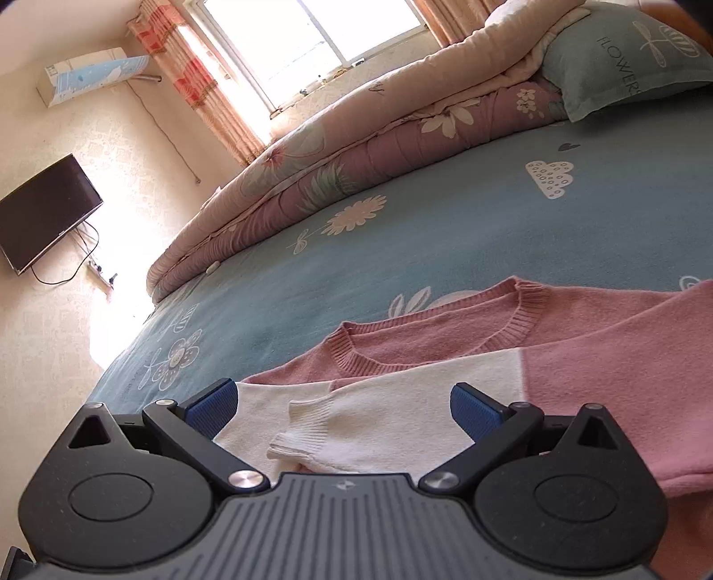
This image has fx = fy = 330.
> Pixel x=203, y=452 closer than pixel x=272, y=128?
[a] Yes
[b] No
[a] Yes
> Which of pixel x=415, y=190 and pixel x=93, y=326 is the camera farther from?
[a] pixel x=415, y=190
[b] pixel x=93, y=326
[b] pixel x=93, y=326
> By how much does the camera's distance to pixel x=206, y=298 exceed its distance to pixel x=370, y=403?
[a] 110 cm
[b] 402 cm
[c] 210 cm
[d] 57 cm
[d] 57 cm
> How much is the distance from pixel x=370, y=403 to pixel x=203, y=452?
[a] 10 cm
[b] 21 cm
[b] 21 cm
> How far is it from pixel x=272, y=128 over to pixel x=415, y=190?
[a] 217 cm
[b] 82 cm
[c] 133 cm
[a] 217 cm
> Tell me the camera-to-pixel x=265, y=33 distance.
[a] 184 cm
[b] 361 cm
[a] 184 cm
